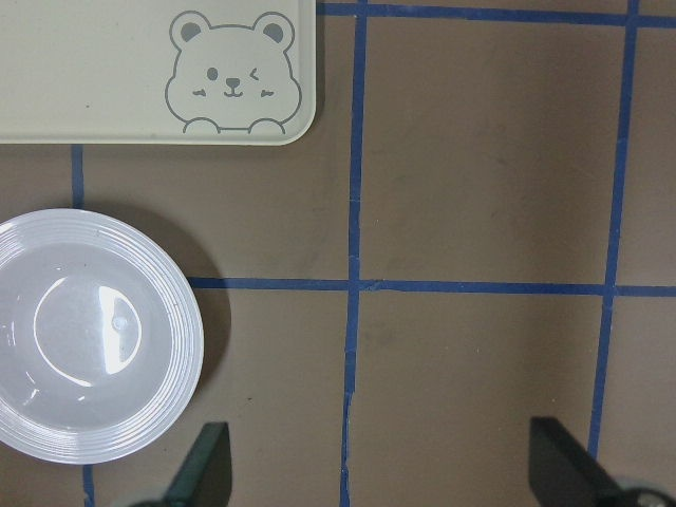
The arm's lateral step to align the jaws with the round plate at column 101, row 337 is 22.8 cm left.
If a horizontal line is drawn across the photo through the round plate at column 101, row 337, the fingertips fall below it.
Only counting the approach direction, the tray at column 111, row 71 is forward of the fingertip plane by 27.8 cm.
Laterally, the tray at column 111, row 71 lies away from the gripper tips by 20.7 cm left.
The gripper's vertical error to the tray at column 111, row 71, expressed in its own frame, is 18.3 cm up.
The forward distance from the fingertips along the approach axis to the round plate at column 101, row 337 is 27.9 cm.
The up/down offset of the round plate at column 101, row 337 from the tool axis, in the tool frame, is 4.9 cm down.
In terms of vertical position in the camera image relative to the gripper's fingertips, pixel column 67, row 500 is further down.
